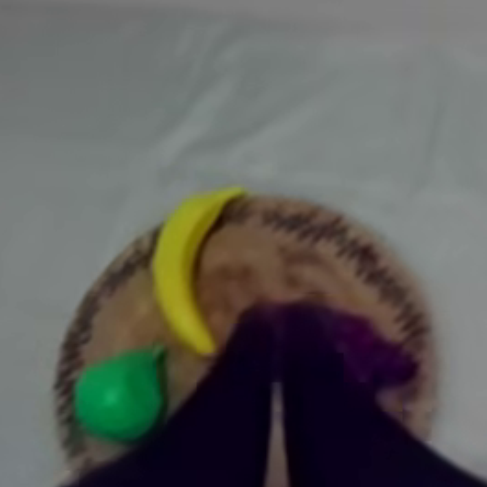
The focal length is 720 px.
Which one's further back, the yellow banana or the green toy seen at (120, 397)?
The yellow banana.

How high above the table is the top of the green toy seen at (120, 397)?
Approx. 5.8cm.

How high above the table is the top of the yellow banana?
Approx. 3.7cm.

